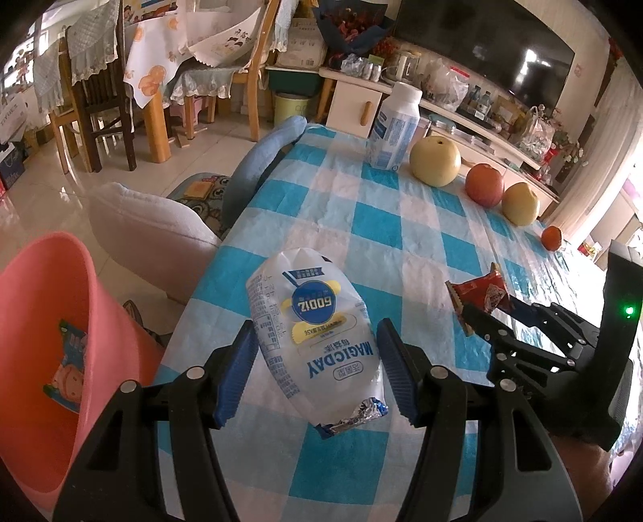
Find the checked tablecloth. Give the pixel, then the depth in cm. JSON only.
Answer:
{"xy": [386, 225], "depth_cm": 25.8}

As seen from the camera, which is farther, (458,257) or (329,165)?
(329,165)

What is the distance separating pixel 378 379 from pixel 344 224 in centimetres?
17.4

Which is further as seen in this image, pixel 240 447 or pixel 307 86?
pixel 307 86

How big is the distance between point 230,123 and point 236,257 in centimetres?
154.8

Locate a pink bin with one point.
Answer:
(28,289)

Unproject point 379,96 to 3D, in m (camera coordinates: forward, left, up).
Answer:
(1.016, -0.314, 0.839)

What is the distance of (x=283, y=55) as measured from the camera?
100.4cm

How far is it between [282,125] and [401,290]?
30.4 cm

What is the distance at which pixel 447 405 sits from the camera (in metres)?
0.055

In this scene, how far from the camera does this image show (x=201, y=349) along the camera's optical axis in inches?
5.73

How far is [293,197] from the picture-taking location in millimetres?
258

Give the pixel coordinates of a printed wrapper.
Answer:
(66, 370)

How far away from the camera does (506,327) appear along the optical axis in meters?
0.137

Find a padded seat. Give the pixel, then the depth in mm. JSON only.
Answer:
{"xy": [145, 225], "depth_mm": 200}

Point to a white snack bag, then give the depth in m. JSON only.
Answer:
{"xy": [310, 337], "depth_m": 0.107}

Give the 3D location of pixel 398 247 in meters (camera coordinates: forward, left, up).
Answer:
(0.240, -0.082, 0.015)

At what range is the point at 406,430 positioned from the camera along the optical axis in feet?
0.437

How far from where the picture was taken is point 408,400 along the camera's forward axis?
0.070 meters

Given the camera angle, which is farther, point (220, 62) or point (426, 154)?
point (220, 62)

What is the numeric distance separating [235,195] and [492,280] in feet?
0.973

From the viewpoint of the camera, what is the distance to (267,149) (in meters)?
0.296
